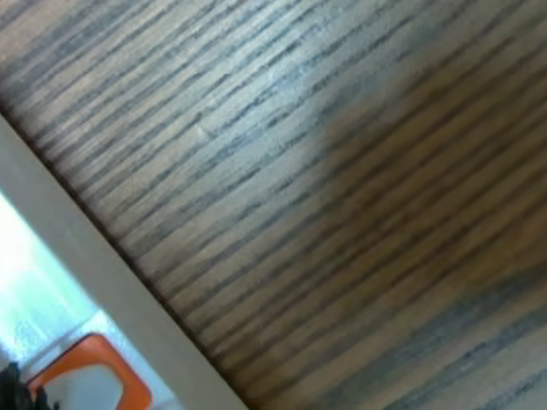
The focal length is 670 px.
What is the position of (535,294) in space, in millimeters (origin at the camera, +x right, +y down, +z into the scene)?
(51, 17, 123)

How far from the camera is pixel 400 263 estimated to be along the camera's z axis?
126 mm

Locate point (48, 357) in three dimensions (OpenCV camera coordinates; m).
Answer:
(-0.036, 0.025, 0.116)

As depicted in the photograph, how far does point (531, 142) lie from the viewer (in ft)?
0.390

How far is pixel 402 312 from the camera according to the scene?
0.419 feet

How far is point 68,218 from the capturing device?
0.422 ft

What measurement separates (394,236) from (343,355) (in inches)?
1.01

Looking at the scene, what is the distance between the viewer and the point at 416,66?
0.121 metres

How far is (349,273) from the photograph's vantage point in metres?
0.129

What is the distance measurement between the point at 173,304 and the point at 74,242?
23 millimetres

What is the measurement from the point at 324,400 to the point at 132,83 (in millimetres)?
72

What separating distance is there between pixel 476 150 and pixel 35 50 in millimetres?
86

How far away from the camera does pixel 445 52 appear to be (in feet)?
0.393

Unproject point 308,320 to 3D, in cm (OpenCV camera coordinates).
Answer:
(0.7, 2.2, 13.1)

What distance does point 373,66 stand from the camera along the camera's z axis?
0.123 m

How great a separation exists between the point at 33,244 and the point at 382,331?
64 mm

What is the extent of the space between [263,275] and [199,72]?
41mm

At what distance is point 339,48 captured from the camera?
0.124 metres
